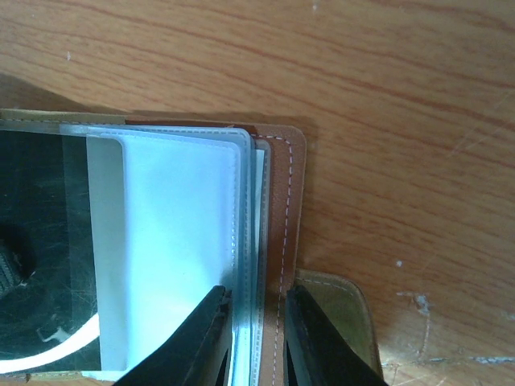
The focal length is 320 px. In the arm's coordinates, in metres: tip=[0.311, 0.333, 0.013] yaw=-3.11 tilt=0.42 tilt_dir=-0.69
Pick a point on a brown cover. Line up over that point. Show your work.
Brown cover: pixel (282, 210)
Going straight down, the gripper lands at: (262, 298)
Offset right in the image ≈ 0.007 m
Offset up in the image ≈ 0.028 m
Image right, in the arm's axes = (cos(yaw), sin(yaw)) = (cos(-3.11), sin(-3.11)) = (-1.000, -0.032)
Image up, in the arm's axes = (-sin(yaw), cos(yaw)) = (0.032, -1.000)
Move = offset right · image right + offset up · image up = 0.007 · (-1.000, -0.032) + 0.028 · (0.032, -1.000) = (-0.006, -0.028) m
Goal = tip + move = (0.311, 0.333) + (-0.006, -0.028) = (0.305, 0.305) m
Distance to move = √((-0.006)² + (-0.028)²) = 0.029 m
Lined up already (within 0.02 m)? 0.029 ≥ 0.02, so no
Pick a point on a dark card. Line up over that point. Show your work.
Dark card: pixel (40, 241)
Going straight down, the gripper lands at: (262, 298)
Offset right in the image ≈ -0.073 m
Offset up in the image ≈ 0.014 m
Image right, in the arm's axes = (cos(yaw), sin(yaw)) = (cos(-3.11), sin(-3.11)) = (-1.000, -0.032)
Image up, in the arm's axes = (-sin(yaw), cos(yaw)) = (0.032, -1.000)
Move = offset right · image right + offset up · image up = -0.073 · (-1.000, -0.032) + 0.014 · (0.032, -1.000) = (0.073, -0.012) m
Goal = tip + move = (0.311, 0.333) + (0.073, -0.012) = (0.384, 0.321) m
Distance to move = √(0.073² + (-0.012)²) = 0.074 m
Lined up already (within 0.02 m)? 0.074 ≥ 0.02, so no
